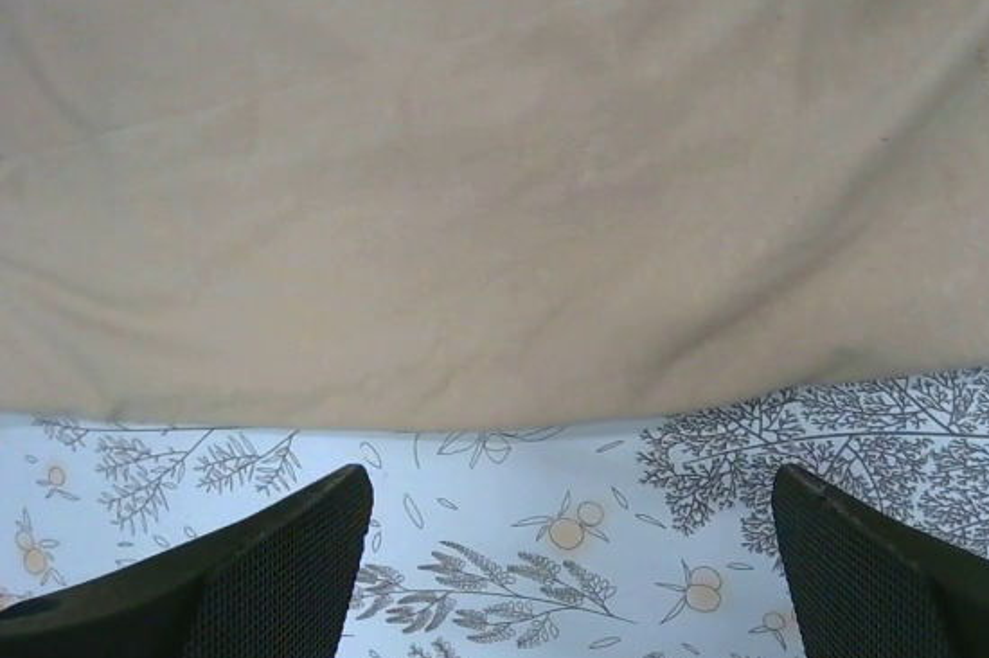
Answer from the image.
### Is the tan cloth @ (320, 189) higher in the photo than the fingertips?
yes

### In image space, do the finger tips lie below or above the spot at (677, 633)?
above

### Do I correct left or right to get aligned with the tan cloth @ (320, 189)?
left

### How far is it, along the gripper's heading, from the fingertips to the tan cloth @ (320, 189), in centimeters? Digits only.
12.5

